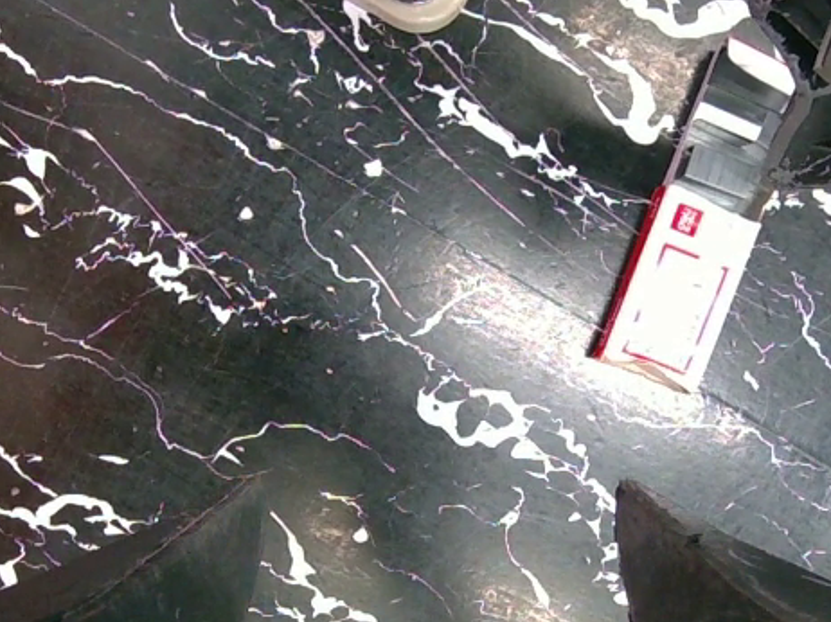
Measure the gap from the fingertips to the red-and-white box located at (691,247). Answer in inches.
6.3
